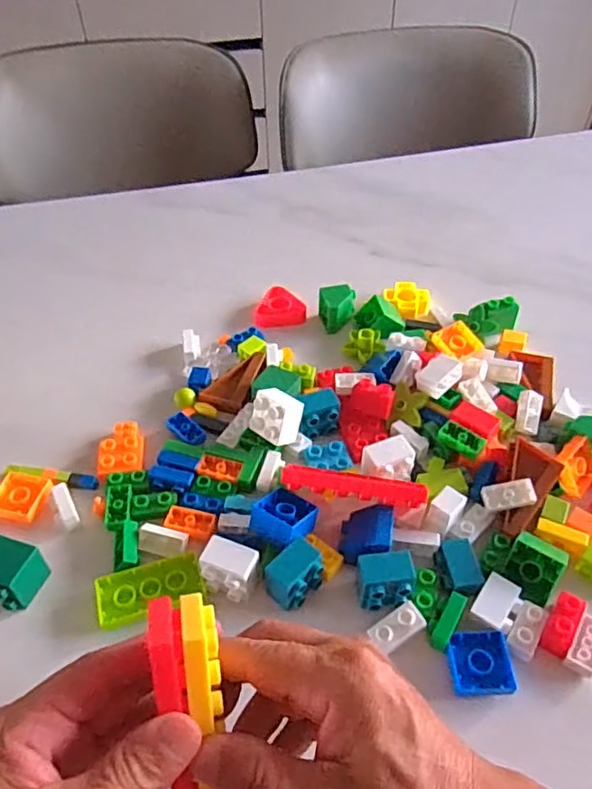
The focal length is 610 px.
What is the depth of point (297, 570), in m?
0.364
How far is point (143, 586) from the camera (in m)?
0.367
